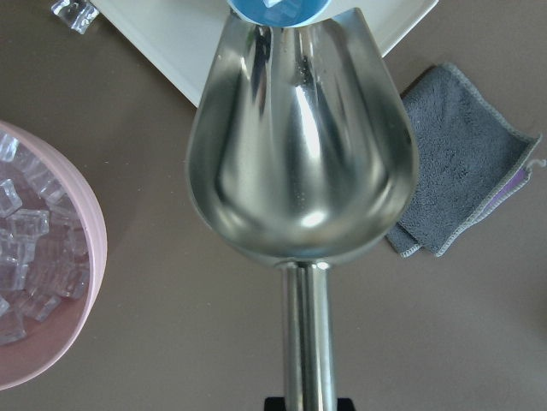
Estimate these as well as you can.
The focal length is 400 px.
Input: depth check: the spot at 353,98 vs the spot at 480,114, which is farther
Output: the spot at 480,114
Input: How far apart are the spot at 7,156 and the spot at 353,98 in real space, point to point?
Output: 23.7 cm
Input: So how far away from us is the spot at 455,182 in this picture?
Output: 34.2 cm
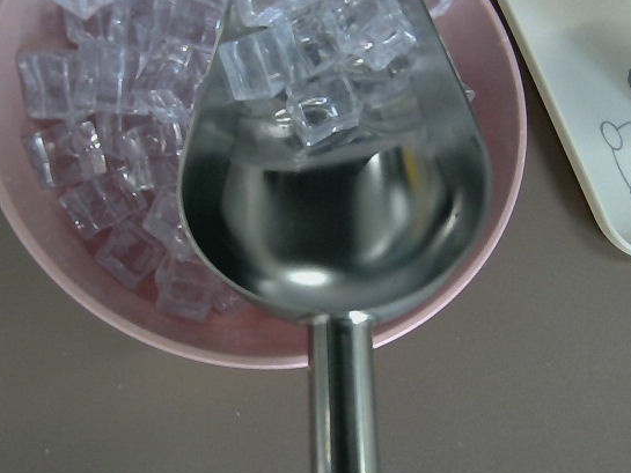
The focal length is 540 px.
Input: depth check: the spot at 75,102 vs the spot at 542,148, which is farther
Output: the spot at 542,148
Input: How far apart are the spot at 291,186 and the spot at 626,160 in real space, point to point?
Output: 28.4 cm
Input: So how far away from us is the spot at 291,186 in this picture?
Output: 13.2 cm
